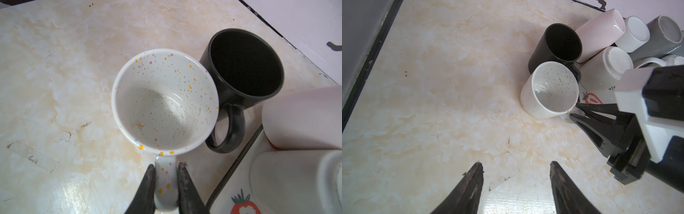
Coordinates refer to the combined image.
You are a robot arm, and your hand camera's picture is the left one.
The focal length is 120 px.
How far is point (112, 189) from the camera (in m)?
0.15
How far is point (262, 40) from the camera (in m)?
0.13
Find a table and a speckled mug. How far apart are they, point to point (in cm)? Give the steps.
Table: pixel (55, 74), depth ≈ 19.6 cm
Speckled mug: pixel (164, 103), depth ≈ 18.9 cm
Difference in the image plane ≈ 18.5 cm
Depth difference = 19.6 - 18.9 = 0.7 cm
Distance = sqrt(difference in the image plane^2 + depth difference^2) = sqrt(18.5^2 + 0.7^2) = 18.5 cm
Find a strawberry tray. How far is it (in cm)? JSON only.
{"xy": [235, 165], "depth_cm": 15.8}
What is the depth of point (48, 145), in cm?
16.0
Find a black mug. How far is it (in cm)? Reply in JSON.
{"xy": [246, 62], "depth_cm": 15.3}
